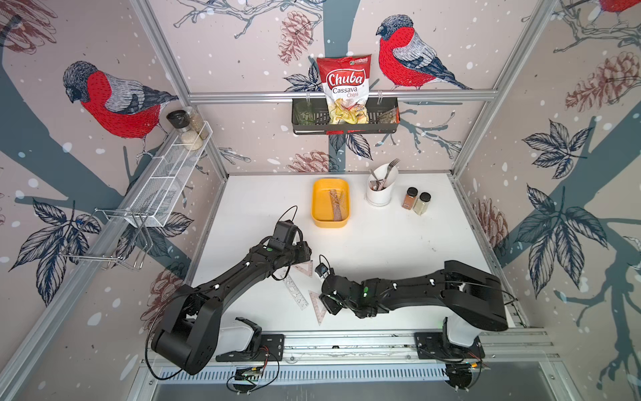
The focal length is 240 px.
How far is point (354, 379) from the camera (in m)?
0.70
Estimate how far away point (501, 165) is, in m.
0.94
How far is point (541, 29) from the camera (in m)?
0.76
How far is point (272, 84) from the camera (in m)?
0.94
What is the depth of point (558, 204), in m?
0.72
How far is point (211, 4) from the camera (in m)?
0.75
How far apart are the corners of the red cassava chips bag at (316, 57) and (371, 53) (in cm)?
18.4
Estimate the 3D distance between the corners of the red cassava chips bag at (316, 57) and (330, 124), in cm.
22.1
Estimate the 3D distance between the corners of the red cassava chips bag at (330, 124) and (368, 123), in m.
0.14
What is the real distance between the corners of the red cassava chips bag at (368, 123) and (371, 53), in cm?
22.3
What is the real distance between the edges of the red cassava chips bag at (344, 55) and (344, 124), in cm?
21.9
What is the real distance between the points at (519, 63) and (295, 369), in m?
1.24
